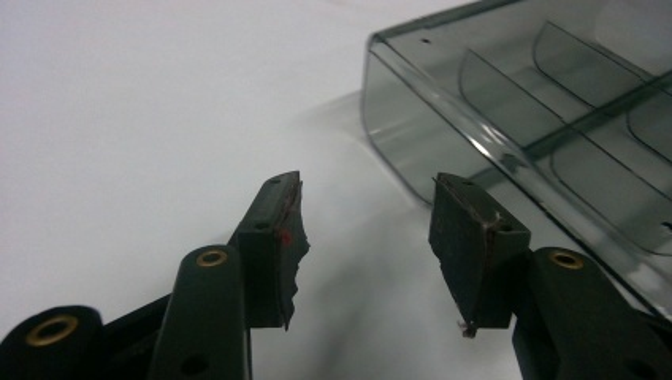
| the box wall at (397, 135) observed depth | 0.14 m. |
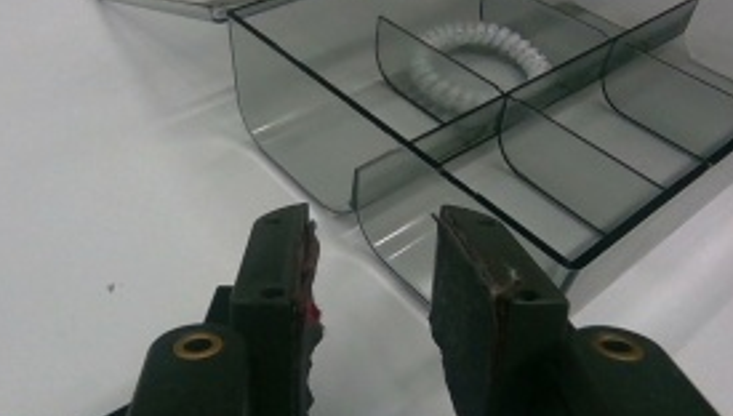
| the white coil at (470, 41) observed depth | 0.25 m. |
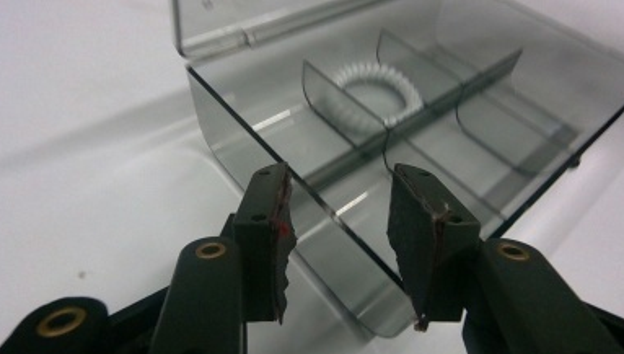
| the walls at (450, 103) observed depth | 0.19 m. |
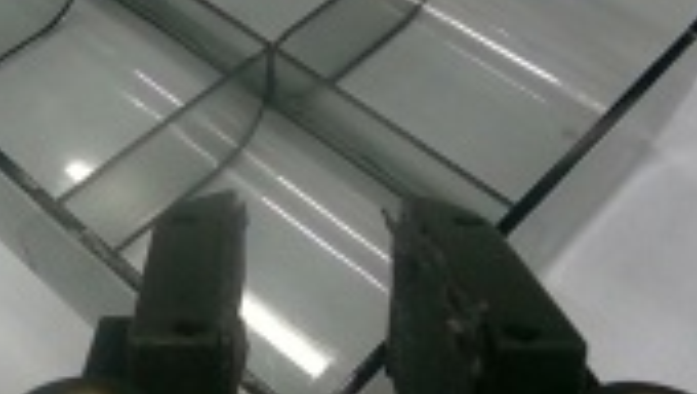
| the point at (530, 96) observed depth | 0.20 m. |
